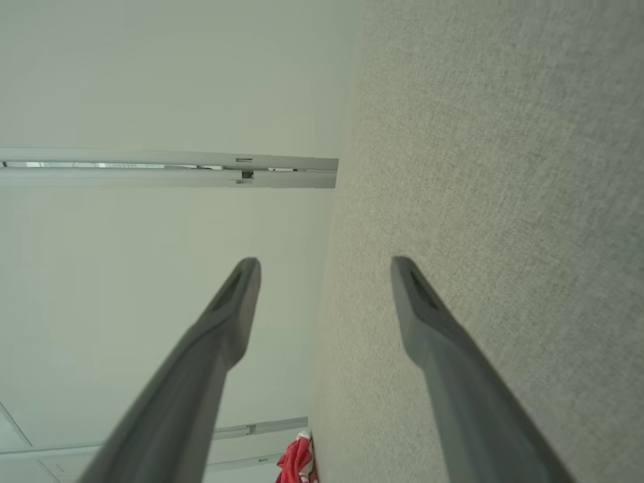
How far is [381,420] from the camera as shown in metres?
0.284

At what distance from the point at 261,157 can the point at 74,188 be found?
0.400 metres

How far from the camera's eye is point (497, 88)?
0.511 feet

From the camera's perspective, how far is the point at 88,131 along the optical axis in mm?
639

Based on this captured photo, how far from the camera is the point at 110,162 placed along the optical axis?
678mm

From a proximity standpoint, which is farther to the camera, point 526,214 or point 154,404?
point 526,214

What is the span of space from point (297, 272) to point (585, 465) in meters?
0.808

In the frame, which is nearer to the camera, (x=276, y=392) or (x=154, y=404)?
(x=154, y=404)

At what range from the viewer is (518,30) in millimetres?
142

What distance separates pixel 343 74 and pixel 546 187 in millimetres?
629

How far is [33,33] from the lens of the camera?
535mm

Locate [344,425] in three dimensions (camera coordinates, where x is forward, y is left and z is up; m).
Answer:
(0.387, -0.026, -0.215)

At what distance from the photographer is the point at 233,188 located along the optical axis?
755 millimetres

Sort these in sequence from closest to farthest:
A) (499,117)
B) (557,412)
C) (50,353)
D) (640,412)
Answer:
(640,412), (557,412), (499,117), (50,353)

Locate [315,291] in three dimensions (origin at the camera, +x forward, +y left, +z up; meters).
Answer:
(0.960, 0.018, -0.145)

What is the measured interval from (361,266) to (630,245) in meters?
0.222

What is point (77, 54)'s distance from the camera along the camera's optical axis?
1.861 feet

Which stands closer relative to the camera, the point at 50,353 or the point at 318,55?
the point at 318,55

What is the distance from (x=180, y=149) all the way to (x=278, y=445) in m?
1.104

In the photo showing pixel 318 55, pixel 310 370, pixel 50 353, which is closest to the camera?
pixel 318 55

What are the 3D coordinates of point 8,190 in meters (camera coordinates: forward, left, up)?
(0.649, 0.646, 0.106)

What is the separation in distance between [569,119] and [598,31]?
3.0cm

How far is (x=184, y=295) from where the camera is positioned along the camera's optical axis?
88.1 cm
